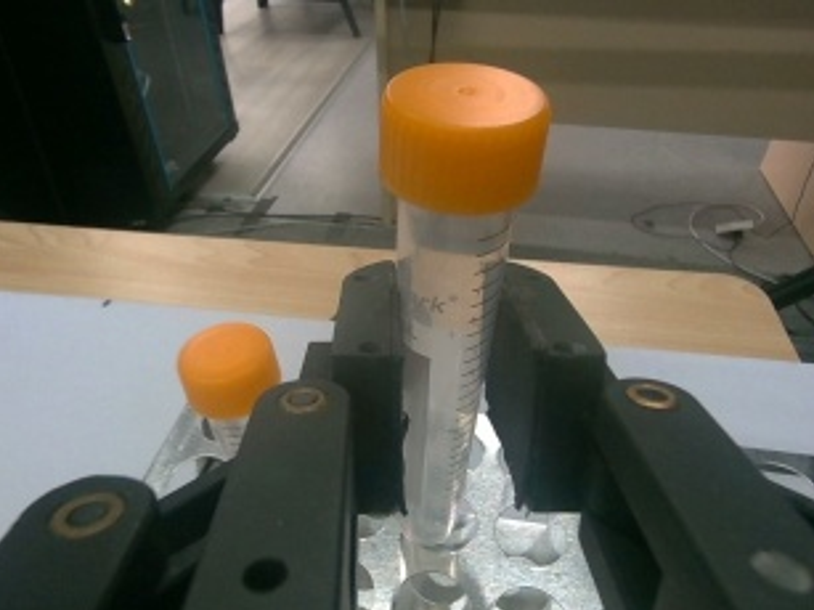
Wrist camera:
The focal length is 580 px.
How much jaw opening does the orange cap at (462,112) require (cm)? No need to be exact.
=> The width of the orange cap at (462,112) is 2 cm.
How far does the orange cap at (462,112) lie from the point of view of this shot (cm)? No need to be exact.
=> In this image, the depth of the orange cap at (462,112) is roughly 6 cm.
